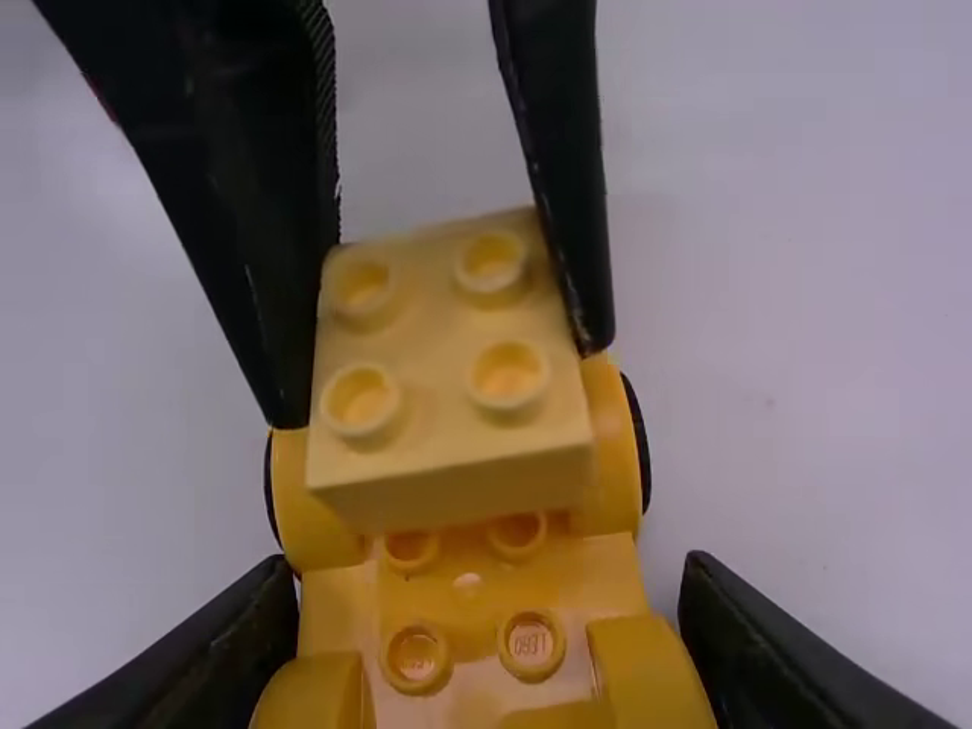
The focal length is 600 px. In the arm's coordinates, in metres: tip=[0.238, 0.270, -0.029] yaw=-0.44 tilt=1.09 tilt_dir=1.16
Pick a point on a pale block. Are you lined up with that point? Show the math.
Pale block: pixel (442, 342)
Spot straight below the gripper: (492, 589)
Error right in the image ~ -0.004 m
Error up in the image ~ 0.020 m
Image right, in the arm's axes = (cos(yaw), sin(yaw)) = (cos(-0.44), sin(-0.44)) = (0.905, -0.426)
Image up, in the arm's axes = (-sin(yaw), cos(yaw)) = (0.426, 0.905)
Move = error right * image right + error up * image up = -0.004 * (0.905, -0.426) + 0.020 * (0.426, 0.905) = (0.005, 0.020) m
Goal = tip + move = (0.238, 0.270) + (0.005, 0.020) = (0.243, 0.290) m
Length of the move = sqrt(0.005**2 + 0.020**2) = 0.021 m
Lined up (within 0.02 m)? 0.021 >= 0.02, so no
